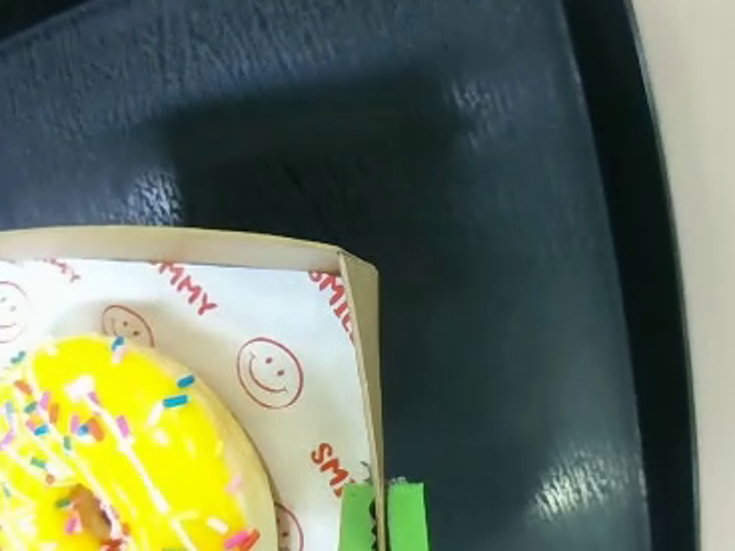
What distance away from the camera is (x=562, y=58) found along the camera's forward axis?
255 millimetres

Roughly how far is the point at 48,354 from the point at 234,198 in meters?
0.13

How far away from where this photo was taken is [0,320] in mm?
176

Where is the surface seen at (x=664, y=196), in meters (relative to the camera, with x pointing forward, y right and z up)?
(0.242, 0.105, 0.029)

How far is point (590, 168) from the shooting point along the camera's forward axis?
0.874 ft

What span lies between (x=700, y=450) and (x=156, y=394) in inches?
10.21

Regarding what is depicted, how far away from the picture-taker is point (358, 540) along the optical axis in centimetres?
11.9

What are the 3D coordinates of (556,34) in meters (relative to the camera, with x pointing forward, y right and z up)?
(0.252, 0.069, 0.089)

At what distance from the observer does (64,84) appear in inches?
10.42

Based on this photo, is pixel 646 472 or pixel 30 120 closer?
pixel 30 120

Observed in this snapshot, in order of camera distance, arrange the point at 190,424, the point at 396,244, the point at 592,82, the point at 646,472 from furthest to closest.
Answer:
the point at 646,472, the point at 396,244, the point at 592,82, the point at 190,424

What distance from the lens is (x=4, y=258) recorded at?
171mm

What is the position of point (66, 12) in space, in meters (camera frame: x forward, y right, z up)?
(0.255, -0.117, 0.104)

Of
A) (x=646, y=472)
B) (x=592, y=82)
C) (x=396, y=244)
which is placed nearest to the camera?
(x=592, y=82)

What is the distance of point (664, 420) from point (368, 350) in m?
0.19

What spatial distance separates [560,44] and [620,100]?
3.1cm

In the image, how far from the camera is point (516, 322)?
28.7cm

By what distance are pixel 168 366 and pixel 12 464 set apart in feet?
0.16

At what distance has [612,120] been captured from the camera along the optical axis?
0.25 meters

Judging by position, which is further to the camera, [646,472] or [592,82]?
[646,472]

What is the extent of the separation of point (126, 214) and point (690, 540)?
28.5 cm

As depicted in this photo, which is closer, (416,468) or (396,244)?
(396,244)

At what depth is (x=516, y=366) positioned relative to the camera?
29.3 centimetres
